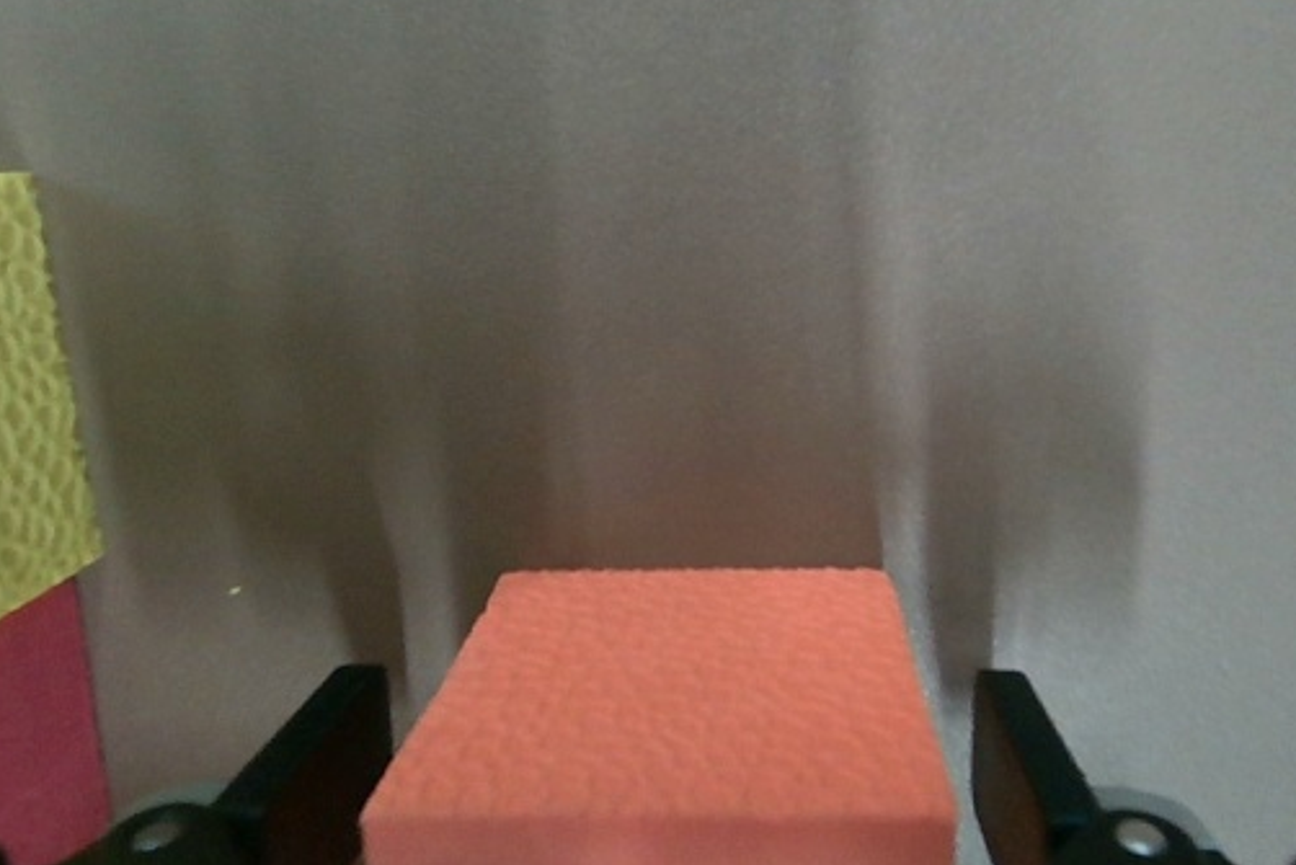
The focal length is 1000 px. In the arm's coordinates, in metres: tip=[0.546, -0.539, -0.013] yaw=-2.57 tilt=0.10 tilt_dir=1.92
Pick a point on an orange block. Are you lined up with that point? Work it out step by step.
Orange block: at (672, 755)
Where the gripper would land: (681, 727)
Gap right in the picture ≈ 0.004 m
Gap up in the picture ≈ 0.028 m (measured in the arm's xy plane; from this camera angle, the point appears below the landing spot)
Picture right, in the arm's axes = (cos(yaw), sin(yaw)) = (cos(-2.57), sin(-2.57)) = (-0.841, -0.541)
Picture up, in the arm's axes = (-sin(yaw), cos(yaw)) = (0.541, -0.841)
Move = gap right × picture right + gap up × picture up = 0.004 × (-0.841, -0.541) + 0.028 × (0.541, -0.841) = (0.012, -0.026) m
Target = tip + move = (0.546, -0.539) + (0.012, -0.026) = (0.558, -0.565) m
Length of the move = √(0.012² + (-0.026)²) = 0.029 m
Lined up (within 0.02 m)? 0.029 ≥ 0.02, so no
